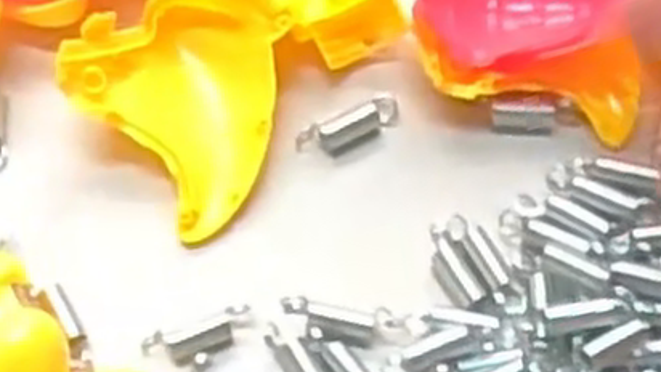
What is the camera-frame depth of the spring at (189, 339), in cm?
28.6
